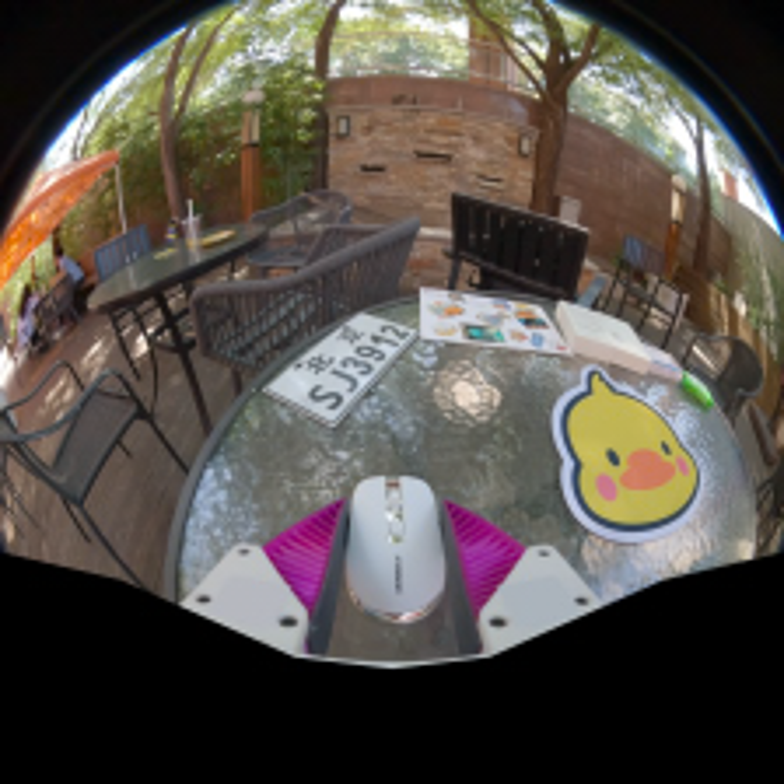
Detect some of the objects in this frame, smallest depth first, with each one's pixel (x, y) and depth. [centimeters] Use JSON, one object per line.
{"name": "yellow duck mouse pad", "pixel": [628, 474], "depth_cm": 21.9}
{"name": "sticker sheet", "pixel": [330, 376], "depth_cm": 29.9}
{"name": "white box", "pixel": [593, 334], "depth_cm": 36.0}
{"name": "sticker sheet", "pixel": [449, 316], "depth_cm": 40.6}
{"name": "gray wicker chair", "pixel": [246, 292], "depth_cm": 55.0}
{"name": "black slatted chair", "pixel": [509, 246], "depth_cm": 83.9}
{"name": "gray wicker chair", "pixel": [292, 225], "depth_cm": 185.7}

